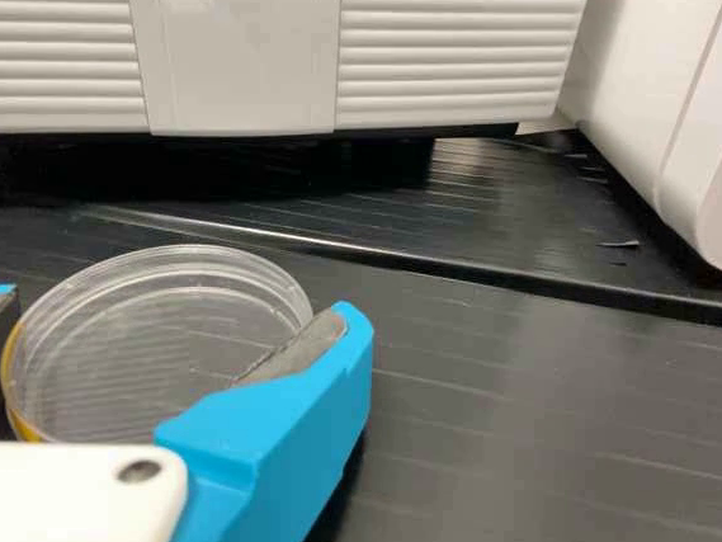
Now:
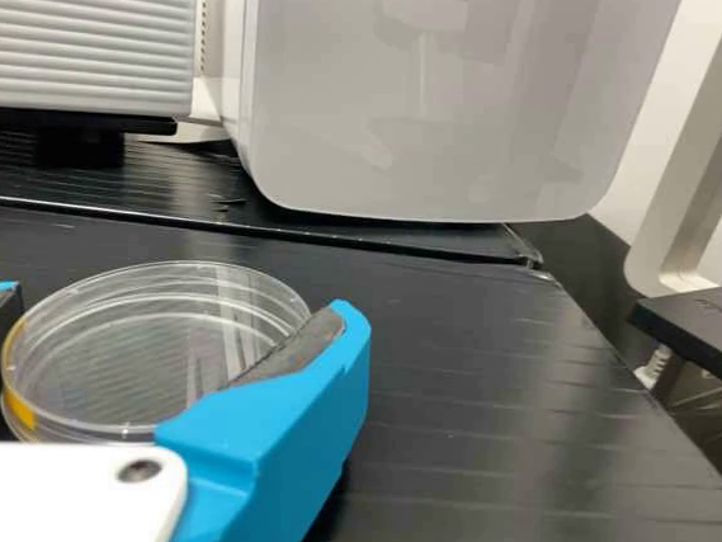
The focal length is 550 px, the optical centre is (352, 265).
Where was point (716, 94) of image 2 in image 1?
out of view
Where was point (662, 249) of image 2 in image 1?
out of view
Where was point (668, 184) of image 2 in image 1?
out of view
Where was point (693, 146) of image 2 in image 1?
out of view
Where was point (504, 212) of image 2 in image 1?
out of view
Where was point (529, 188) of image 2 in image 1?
out of view
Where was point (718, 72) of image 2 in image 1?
out of view
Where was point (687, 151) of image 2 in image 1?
out of view
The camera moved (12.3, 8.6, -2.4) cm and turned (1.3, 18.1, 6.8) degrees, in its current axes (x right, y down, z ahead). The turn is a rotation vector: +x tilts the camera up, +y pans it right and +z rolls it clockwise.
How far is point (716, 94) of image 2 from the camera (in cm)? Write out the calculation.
In image 1: out of view, so can't triangulate
Depth by eye ~ 23.7 cm
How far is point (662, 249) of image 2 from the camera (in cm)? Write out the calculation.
In image 1: out of view, so can't triangulate
Depth by eye ~ 24.3 cm
